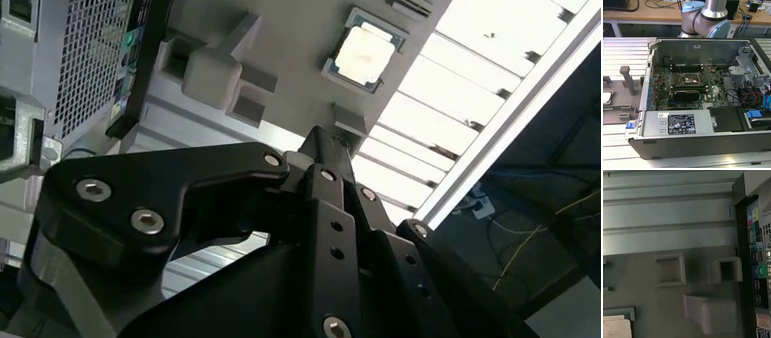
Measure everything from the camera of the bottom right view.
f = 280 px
What's the range from the camera to the fixture at <653, 302>? Answer: 36.1 cm
What's the depth to the cpu at <614, 334>? Answer: 33.5 cm
What's the camera's distance to the spot at <647, 232>? Answer: 37.6 cm
Estimate the real-world distance between the spot at <647, 232> and the fixture at <653, 302>. Answer: 9.6 cm
